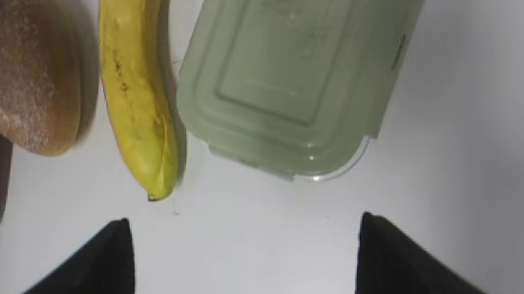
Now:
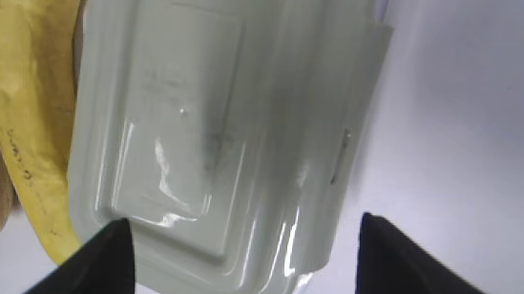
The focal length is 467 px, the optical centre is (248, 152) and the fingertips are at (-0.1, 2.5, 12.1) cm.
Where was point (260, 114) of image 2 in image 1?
[348, 20]
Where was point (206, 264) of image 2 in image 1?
[295, 126]
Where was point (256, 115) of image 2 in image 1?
[345, 20]
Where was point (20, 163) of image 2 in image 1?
[119, 77]
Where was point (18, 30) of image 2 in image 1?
out of view
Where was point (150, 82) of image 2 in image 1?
[267, 0]
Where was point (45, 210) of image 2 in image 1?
[133, 117]
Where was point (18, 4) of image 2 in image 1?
out of view
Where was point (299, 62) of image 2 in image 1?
out of view
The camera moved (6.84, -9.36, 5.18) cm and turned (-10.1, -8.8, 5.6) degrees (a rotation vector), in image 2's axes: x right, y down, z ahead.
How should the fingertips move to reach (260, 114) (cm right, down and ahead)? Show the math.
Same point in image 1: (348, 20)
Lens distortion: small
With the camera's turn undone = (348, 20) rotated by (10.1, 8.8, -5.6) degrees = (417, -98)
Parallax in y = -98 - 114 = -212 px
Pixels from centre = -98 - 152 = -250 px
Depth = (focal length * move down - pixels from centre * move ahead) / parallax = (467 * (-9.36) - (-250) * 5.18) / (-212) = (-4371.12 - (-1295)) / (-212) = -3076.12 / (-212) = 14.5 cm
Right of the camera = (x - centre x) * depth / focal length = (260 - 248) * 14.5 / 467 = 0.4 cm
Down from the camera = (y - centre y) * depth / focal length = (114 - 152) * 14.5 / 467 = -1.2 cm
From the fingertips = (right, down, depth) - fingertips = (0.4, -1.2, 14.5) - (-0.1, 2.5, 12.1) = (0.5, -3.7, 2.4) cm
Would closing now pinch that exact spot? no
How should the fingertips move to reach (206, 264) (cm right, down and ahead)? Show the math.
Same point in image 1: (295, 126)
Lens distortion: small
With the camera's turn undone = (295, 126) rotated by (10.1, 8.8, -5.6) degrees = (364, 31)
Parallax in y = 31 - 264 = -233 px
Pixels from centre = 31 - 152 = -121 px
Depth = (focal length * move down - pixels from centre * move ahead) / parallax = (467 * (-9.36) - (-121) * 5.18) / (-233) = (-4371.12 - (-626.78)) / (-233) = -3744.34 / (-233) = 16.1 cm
Right of the camera = (x - centre x) * depth / focal length = (206 - 248) * 16.1 / 467 = -1.4 cm
Down from the camera = (y - centre y) * depth / focal length = (264 - 152) * 16.1 / 467 = 3.9 cm
From the fingertips = (right, down, depth) - fingertips = (-1.4, 3.9, 16.1) - (-0.1, 2.5, 12.1) = (-1.3, 1.4, 4.0) cm
Would closing now pinch that exact spot? no
